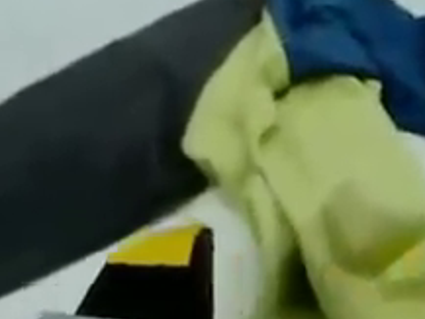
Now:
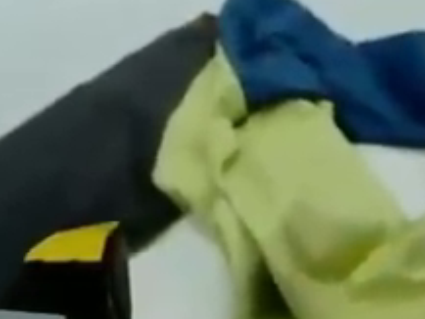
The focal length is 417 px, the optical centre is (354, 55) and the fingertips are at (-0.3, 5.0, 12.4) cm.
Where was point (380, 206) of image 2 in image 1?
[424, 199]
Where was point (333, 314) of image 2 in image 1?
[365, 311]
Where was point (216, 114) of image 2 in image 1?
[257, 83]
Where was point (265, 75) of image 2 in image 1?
[312, 47]
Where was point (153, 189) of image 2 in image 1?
[182, 156]
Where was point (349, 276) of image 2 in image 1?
[384, 272]
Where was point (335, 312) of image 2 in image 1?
[367, 309]
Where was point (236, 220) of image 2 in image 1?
[271, 199]
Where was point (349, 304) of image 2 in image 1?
[382, 302]
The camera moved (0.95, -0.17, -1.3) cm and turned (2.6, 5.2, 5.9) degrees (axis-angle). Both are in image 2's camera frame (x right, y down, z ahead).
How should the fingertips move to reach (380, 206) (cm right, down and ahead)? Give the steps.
In image 1: (424, 199)
Lens distortion: too large to triangulate
Depth by eye ≈ 18.0 cm
Right of the camera ≈ 1.2 cm
Down from the camera ≈ 6.8 cm
From the fingertips = (right, down, depth) − fingertips = (1.2, 6.8, 18.0) − (-0.3, 5.0, 12.4) = (1.5, 1.8, 5.6) cm
Between the fingers? no
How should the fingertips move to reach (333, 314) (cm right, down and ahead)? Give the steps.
In image 1: (365, 311)
Lens distortion: too large to triangulate
Depth by eye ≈ 14.0 cm
Right of the camera ≈ -0.8 cm
Down from the camera ≈ 10.1 cm
From the fingertips = (right, down, depth) − fingertips = (-0.8, 10.1, 14.0) − (-0.3, 5.0, 12.4) = (-0.5, 5.1, 1.6) cm
Between the fingers? no
